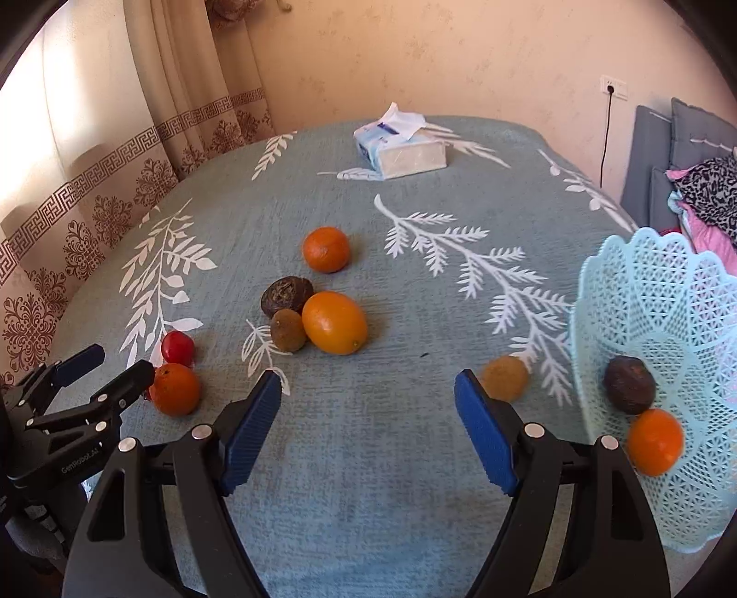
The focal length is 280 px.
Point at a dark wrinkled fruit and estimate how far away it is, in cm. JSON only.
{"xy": [290, 291], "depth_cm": 20.0}
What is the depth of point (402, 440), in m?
0.138
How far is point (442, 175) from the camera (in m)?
0.321
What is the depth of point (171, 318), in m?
0.232
